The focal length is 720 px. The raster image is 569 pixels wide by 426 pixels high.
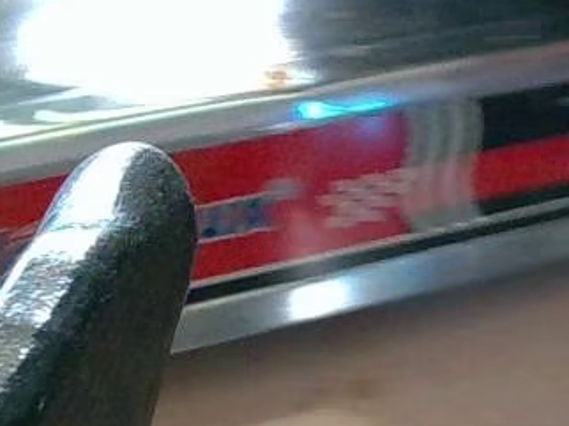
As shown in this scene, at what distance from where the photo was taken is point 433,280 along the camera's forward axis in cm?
25.2

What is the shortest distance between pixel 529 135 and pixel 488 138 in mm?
15

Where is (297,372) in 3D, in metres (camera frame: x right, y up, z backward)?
(0.006, -0.057, -0.265)

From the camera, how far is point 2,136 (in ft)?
0.72

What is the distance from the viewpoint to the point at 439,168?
233mm

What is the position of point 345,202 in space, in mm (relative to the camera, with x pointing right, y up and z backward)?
(20, 4, -233)

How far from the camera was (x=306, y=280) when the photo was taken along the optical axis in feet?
0.80

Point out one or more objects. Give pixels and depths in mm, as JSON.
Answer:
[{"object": "red panel", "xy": [336, 191], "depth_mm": 231}]

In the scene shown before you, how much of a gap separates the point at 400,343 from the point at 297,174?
0.272ft

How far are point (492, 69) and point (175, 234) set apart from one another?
0.537ft

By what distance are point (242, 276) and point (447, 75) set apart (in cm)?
9.4

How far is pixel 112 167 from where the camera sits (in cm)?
9.4

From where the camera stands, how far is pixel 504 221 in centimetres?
24.5

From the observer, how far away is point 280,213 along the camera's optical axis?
0.23 m

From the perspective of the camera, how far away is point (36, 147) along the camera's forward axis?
0.704 feet
